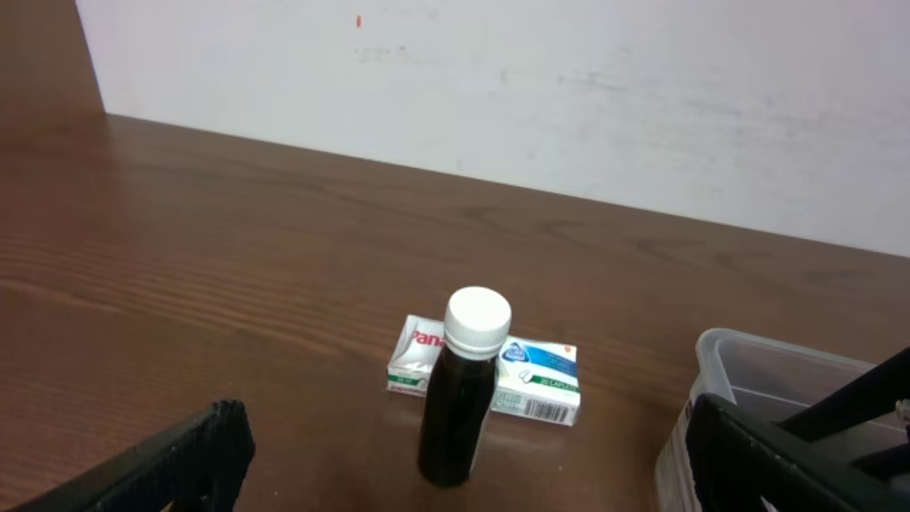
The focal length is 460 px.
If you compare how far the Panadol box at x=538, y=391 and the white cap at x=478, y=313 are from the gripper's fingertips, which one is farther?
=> Panadol box
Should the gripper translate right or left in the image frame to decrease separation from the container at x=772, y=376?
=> right
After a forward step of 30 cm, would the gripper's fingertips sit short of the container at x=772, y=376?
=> No
